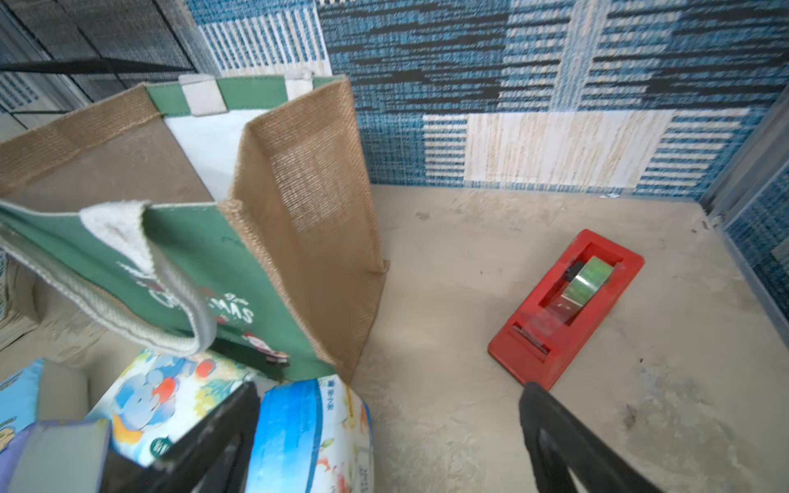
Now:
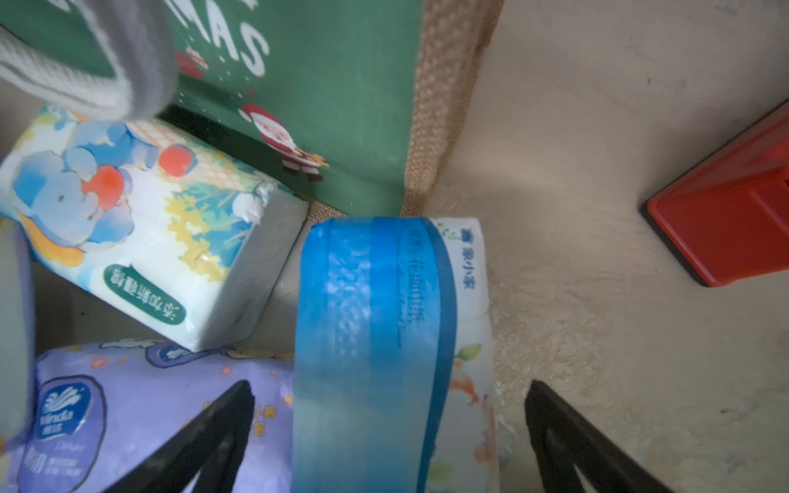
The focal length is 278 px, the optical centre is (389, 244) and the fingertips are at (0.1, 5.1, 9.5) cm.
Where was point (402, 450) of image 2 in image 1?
out of view
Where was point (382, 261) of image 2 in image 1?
[293, 403]
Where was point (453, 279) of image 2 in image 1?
[322, 406]
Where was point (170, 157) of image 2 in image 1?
[202, 366]
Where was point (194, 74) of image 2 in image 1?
[222, 323]
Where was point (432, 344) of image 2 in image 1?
[311, 441]
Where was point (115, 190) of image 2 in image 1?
[169, 391]
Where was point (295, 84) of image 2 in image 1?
[264, 325]
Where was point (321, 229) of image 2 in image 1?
[268, 393]
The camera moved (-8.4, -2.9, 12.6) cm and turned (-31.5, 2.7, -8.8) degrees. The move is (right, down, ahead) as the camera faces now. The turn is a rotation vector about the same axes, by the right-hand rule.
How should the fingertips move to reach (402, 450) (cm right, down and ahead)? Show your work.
Match in image 1: out of view, so can't triangulate
Estimated depth: about 8.1 cm
Right of the camera: about 0.4 cm
Down from the camera: about 5.6 cm
Offset = (right, down, depth) - fingertips = (0.4, 5.6, 8.1) - (0.1, 5.1, 9.5) = (0.3, 0.5, -1.4) cm
Would closing now pinch that exact spot? yes
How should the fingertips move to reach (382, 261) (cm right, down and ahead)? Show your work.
Match in image 1: (293, 403)
Lens distortion: small
With the camera's turn undone = (293, 403) rotated by (31.5, -2.7, 8.8) degrees = (281, 222)
Shift in x = 281 - 382 = -101 px
Pixels from centre = 281 - 389 = -108 px
Depth = (focal length * move right - pixels from centre * move ahead) / shift = (278 * (-8.4) - (-108) * 12.6) / (-101) = (-2335.2 - (-1360.8)) / (-101) = -974.4 / (-101) = 9.6 cm
Right of the camera = (x - centre x) * depth / focal length = (382 - 389) * 9.6 / 278 = -0.2 cm
Down from the camera = (y - centre y) * depth / focal length = (261 - 244) * 9.6 / 278 = 0.6 cm
Offset = (right, down, depth) - fingertips = (-0.2, 0.6, 9.6) - (0.1, 5.1, 9.5) = (-0.3, -4.5, 0.1) cm
Would closing now pinch that exact spot? no
